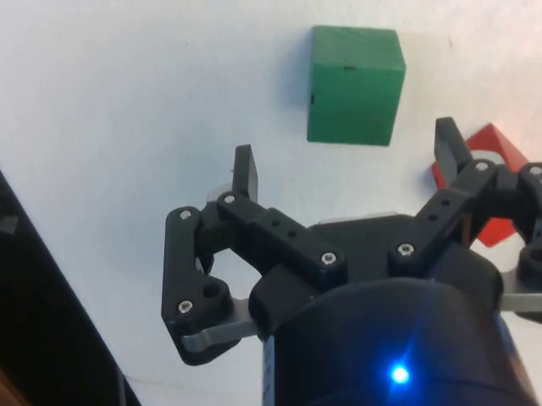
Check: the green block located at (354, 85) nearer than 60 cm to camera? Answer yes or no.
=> Yes
